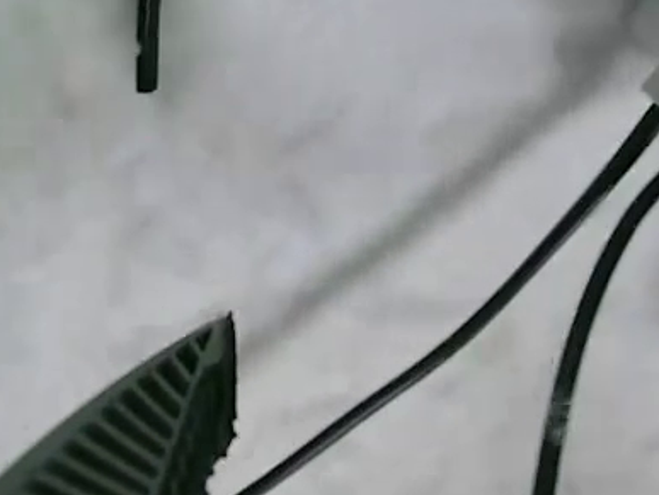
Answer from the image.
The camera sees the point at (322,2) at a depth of 6.0 inches.
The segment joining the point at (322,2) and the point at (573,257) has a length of 2.8 inches.
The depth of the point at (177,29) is 5.9 inches.
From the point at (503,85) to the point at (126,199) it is 3.2 inches.
